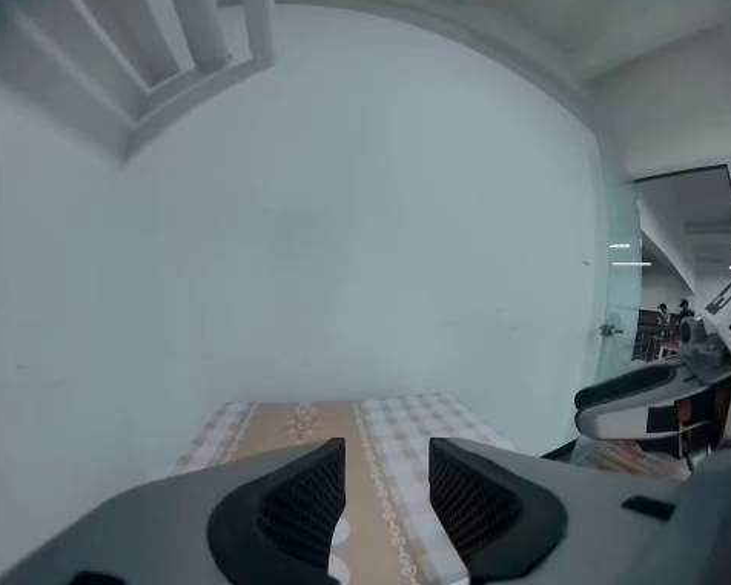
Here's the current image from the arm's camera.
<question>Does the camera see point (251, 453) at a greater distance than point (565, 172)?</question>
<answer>Nope.</answer>
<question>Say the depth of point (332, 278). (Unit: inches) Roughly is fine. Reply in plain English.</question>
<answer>31 inches from the camera.</answer>
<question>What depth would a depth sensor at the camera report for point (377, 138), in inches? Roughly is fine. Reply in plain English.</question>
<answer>It's about 32 inches away.</answer>
